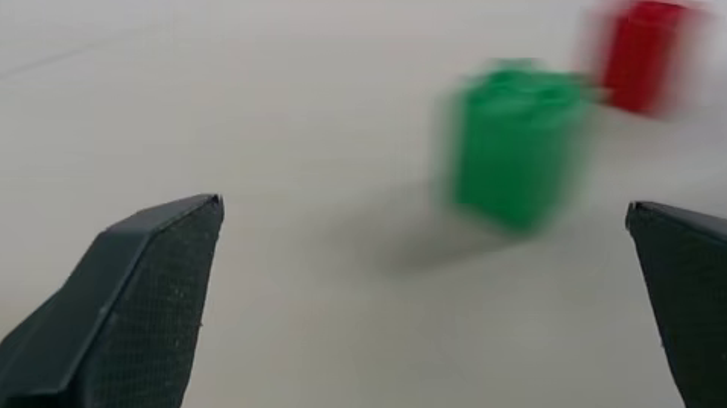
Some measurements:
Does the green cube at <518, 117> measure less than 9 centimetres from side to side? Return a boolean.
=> true
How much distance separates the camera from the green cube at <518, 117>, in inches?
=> approx. 7 inches
